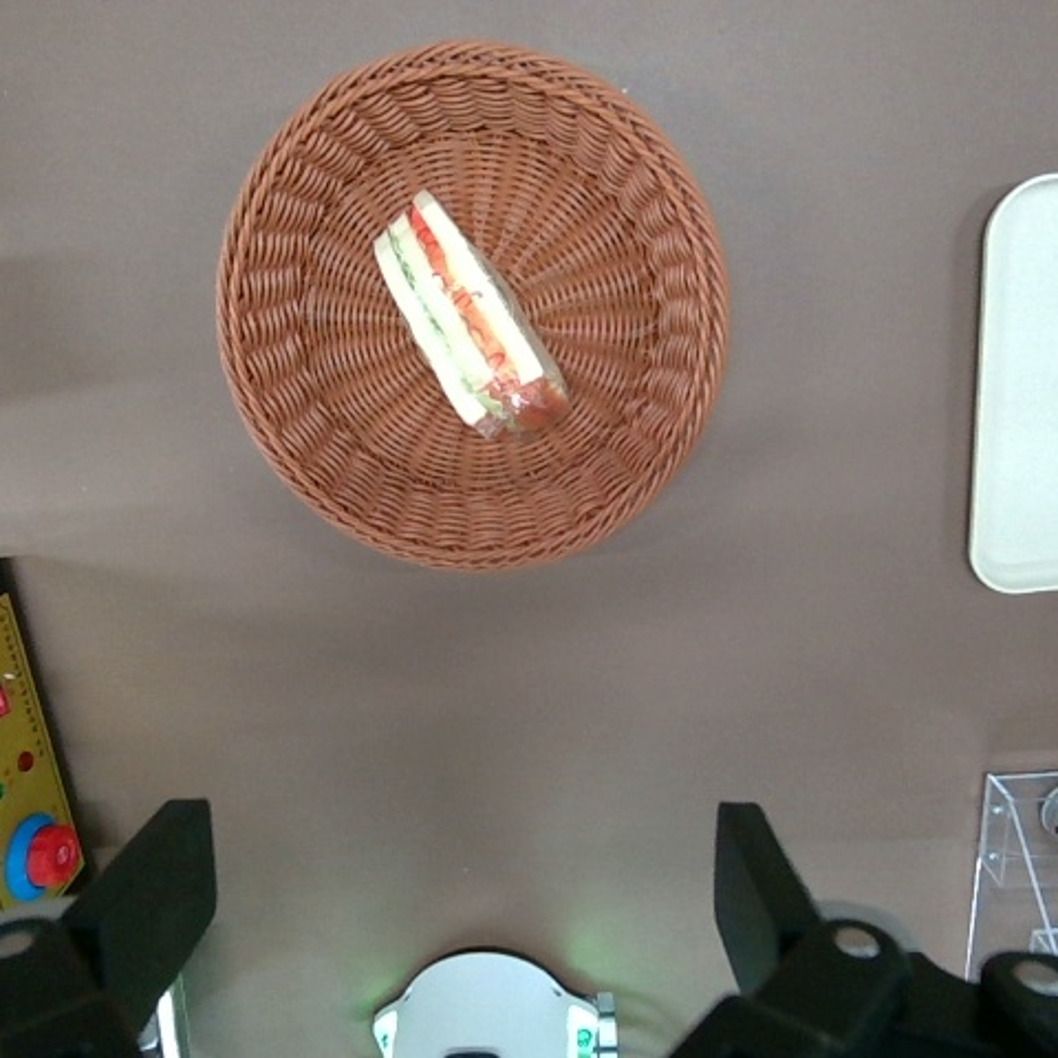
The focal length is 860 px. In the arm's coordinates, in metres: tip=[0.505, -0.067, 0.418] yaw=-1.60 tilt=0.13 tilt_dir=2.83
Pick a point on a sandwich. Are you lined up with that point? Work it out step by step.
Sandwich: pixel (466, 314)
Spot straight below the gripper: (534, 440)
Offset right in the picture: about -0.032 m
Offset up in the picture: about 0.082 m
Picture right, in the arm's axes = (cos(yaw), sin(yaw)) = (cos(-1.60), sin(-1.60)) = (-0.029, -1.000)
Picture up, in the arm's axes = (-sin(yaw), cos(yaw)) = (1.000, -0.029)
Move = offset right * picture right + offset up * picture up = -0.032 * (-0.029, -1.000) + 0.082 * (1.000, -0.029) = (0.083, 0.030) m
Target = tip + move = (0.505, -0.067) + (0.083, 0.030) = (0.588, -0.037) m
Distance to move = sqrt(0.083^2 + 0.030^2) = 0.088 m
Lined up (within 0.02 m)? 0.088 >= 0.02, so no
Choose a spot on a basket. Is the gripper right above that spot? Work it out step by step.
Basket: pixel (296, 430)
Spot straight below the gripper: (534, 440)
Offset right in the picture: about -0.146 m
Offset up in the picture: about 0.011 m
Picture right, in the arm's axes = (cos(yaw), sin(yaw)) = (cos(-1.60), sin(-1.60)) = (-0.029, -1.000)
Picture up, in the arm's axes = (-sin(yaw), cos(yaw)) = (1.000, -0.029)
Move = offset right * picture right + offset up * picture up = -0.146 * (-0.029, -1.000) + 0.011 * (1.000, -0.029) = (0.015, 0.146) m
Target = tip + move = (0.505, -0.067) + (0.015, 0.146) = (0.520, 0.079) m
Distance to move = sqrt(0.015^2 + 0.146^2) = 0.147 m
Lined up (within 0.02 m)? 0.147 >= 0.02, so no
